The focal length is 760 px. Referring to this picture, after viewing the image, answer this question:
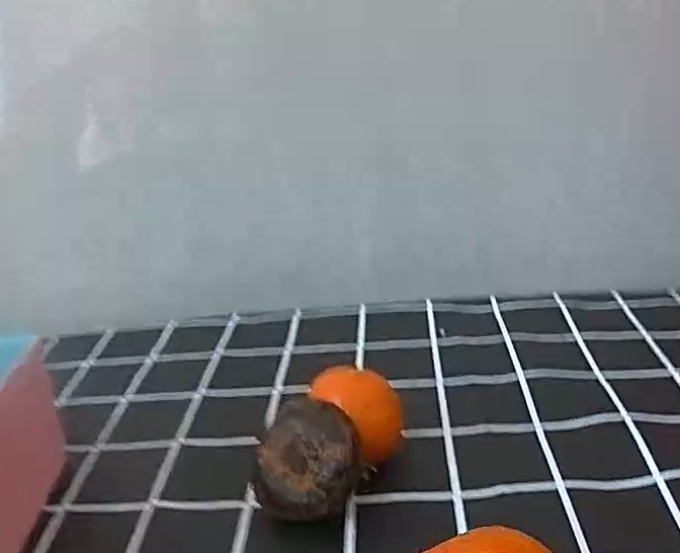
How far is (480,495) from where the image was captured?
261 mm

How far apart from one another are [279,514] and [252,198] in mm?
260

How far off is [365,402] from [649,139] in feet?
0.954

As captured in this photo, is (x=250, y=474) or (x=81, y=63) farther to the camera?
(x=81, y=63)

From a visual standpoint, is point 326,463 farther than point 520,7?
No

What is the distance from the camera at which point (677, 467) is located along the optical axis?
26.4 centimetres

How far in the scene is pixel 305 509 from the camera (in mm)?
247

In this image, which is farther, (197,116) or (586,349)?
(197,116)

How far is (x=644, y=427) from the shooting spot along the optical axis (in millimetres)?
294

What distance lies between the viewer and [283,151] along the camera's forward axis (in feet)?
1.527

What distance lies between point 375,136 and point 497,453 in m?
0.238

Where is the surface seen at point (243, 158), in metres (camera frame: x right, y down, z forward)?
(-0.061, -0.074, 0.468)

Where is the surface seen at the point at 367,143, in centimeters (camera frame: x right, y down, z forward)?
(1.5, -8.2, 46.3)

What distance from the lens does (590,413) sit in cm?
31.1

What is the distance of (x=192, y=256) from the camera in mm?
485

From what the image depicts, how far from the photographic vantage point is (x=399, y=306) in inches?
17.68

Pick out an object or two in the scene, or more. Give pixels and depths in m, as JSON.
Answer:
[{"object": "small orange", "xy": [364, 408], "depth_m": 0.274}, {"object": "dark fruit", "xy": [305, 458], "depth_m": 0.251}]

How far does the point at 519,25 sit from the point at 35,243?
337 millimetres
